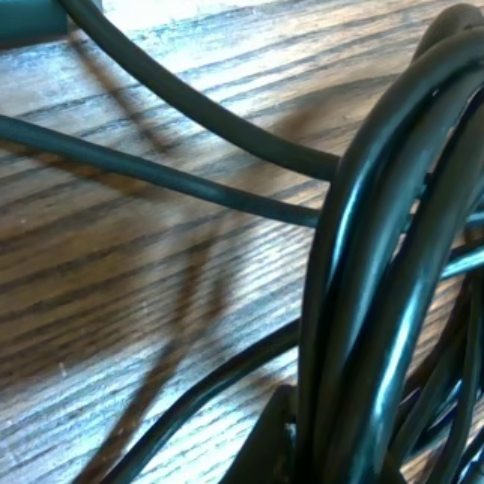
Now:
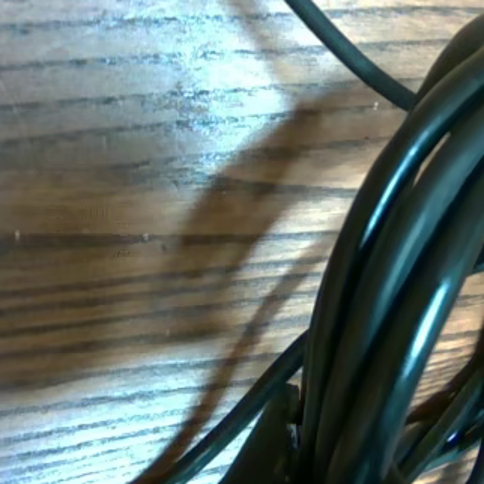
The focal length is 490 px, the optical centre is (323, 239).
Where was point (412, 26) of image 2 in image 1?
out of view
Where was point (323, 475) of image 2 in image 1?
on the gripper
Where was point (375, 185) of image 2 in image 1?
on the gripper
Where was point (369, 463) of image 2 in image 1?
on the gripper
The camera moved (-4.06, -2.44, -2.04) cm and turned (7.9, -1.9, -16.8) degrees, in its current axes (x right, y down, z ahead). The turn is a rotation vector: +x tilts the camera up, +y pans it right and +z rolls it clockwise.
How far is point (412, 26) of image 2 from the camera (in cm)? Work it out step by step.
Match in image 1: out of view, so can't triangulate
Depth by eye ≈ 12.1 cm
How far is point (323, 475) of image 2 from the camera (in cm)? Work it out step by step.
Match in image 1: it moves with the camera, so can't triangulate
Depth by eye ≈ 6.5 cm
